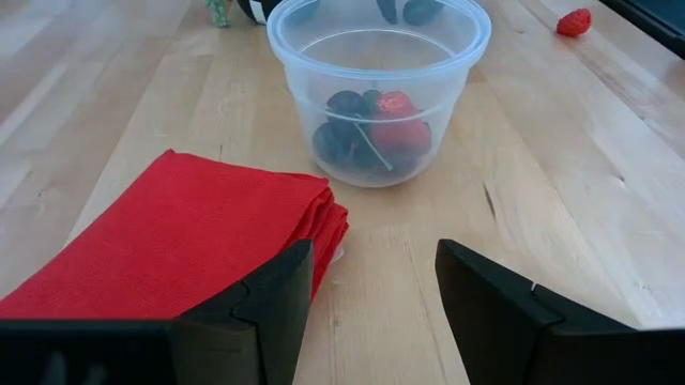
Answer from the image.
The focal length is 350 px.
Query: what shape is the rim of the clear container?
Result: round
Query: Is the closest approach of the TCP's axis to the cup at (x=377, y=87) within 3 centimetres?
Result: no
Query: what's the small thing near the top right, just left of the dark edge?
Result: It's a red berry that looks like a raspberry.
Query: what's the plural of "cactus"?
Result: cacti or cactuses
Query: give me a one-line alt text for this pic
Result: A robot gripper over a wooden table with a folded red cloth and a clear tub of fruit.
